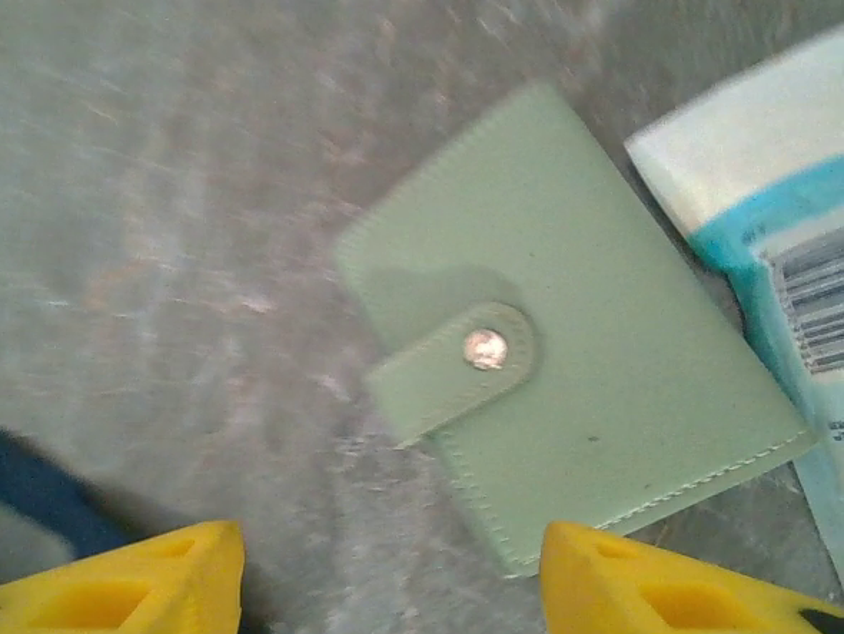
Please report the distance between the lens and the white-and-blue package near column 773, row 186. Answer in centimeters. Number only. 11.9
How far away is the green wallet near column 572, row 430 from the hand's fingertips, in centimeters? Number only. 5.8
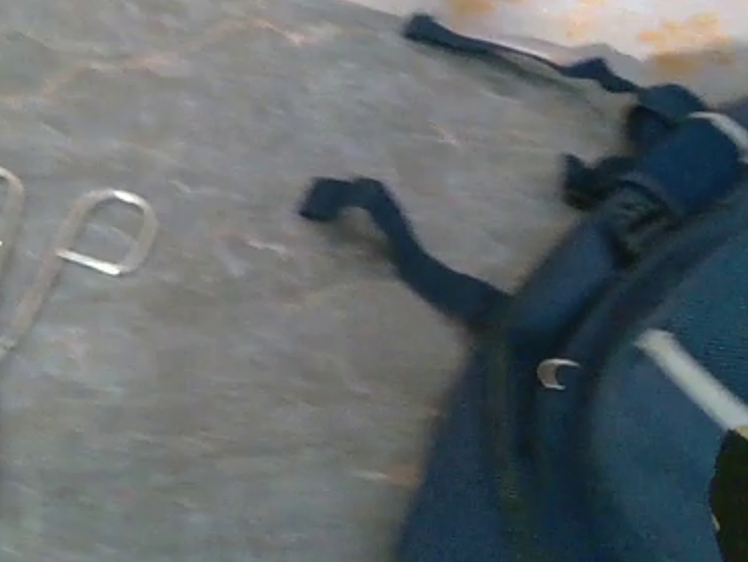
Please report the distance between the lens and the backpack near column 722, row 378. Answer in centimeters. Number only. 28.8
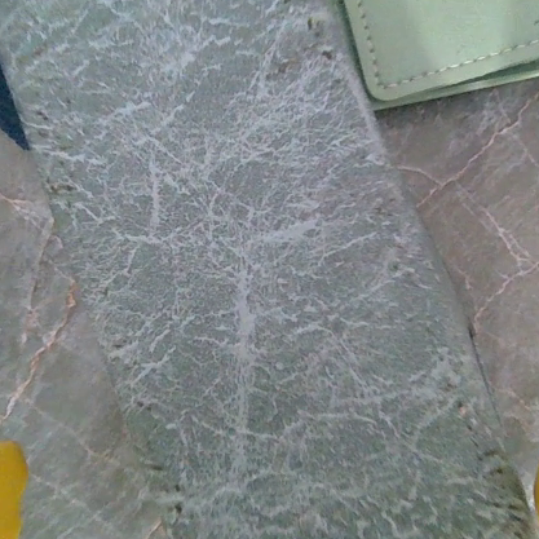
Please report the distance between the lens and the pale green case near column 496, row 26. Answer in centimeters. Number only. 11.6
